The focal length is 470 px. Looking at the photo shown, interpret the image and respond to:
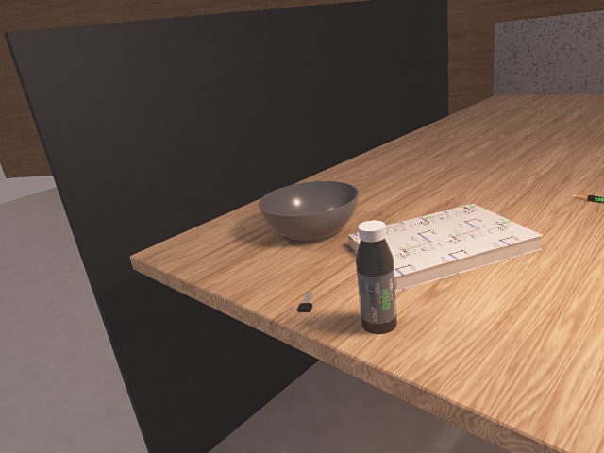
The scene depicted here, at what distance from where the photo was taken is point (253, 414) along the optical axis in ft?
4.962

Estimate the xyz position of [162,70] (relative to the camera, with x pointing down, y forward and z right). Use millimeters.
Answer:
(-360, 1080, -321)

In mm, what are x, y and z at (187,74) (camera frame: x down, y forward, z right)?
(-367, 1128, -276)

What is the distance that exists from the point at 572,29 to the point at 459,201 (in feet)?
3.910

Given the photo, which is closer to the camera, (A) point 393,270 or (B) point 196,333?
(A) point 393,270

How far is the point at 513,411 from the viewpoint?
1.389 ft

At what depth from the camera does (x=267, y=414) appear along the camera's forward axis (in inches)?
59.26

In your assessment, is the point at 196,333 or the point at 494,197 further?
the point at 196,333

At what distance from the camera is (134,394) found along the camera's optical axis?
3.860 feet

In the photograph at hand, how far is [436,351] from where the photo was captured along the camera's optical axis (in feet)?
1.678

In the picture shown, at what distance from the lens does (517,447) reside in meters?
0.410

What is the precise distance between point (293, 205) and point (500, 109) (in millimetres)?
1099

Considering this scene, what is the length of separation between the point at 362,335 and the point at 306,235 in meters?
0.263

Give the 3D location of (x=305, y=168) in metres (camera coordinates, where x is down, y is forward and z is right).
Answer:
(-0.184, 1.487, 0.010)

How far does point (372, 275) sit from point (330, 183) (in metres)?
0.401

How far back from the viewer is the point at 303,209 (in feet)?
2.984

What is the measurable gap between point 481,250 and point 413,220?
15.1cm

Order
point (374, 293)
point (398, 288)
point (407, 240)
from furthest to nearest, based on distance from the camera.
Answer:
point (407, 240), point (398, 288), point (374, 293)

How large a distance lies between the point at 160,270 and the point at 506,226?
0.564m

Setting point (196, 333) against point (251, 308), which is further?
point (196, 333)

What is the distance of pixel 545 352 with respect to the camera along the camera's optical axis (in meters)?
0.488

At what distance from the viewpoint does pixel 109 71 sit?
3.262 ft

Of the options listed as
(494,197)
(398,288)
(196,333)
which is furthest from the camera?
(196,333)
